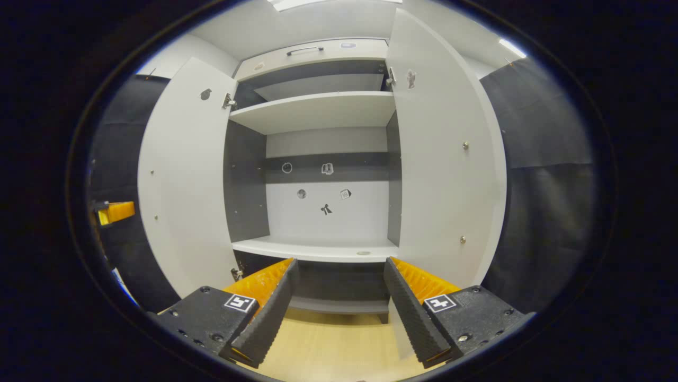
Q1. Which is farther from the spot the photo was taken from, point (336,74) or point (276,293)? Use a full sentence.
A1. Out of point (336,74) and point (276,293), the one further from the camera is point (336,74).

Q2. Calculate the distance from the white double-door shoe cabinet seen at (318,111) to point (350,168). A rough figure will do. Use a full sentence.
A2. From the white double-door shoe cabinet seen at (318,111) to point (350,168) it is 282 mm.

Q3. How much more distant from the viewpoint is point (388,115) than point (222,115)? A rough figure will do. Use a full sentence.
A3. The depth gap between point (222,115) and the farther point (388,115) is 128 mm.

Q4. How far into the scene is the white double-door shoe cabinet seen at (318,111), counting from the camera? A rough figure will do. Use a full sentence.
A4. The z-distance from the camera to the white double-door shoe cabinet seen at (318,111) is 445 mm.

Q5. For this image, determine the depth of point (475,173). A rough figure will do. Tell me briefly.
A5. From the lens, point (475,173) is about 109 mm away.

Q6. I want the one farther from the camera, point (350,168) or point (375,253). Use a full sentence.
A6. When point (350,168) and point (375,253) are compared by camera distance, the farther is point (350,168).

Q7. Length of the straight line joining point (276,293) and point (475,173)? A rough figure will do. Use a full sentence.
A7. Point (475,173) lies at a distance from point (276,293) of about 183 mm.

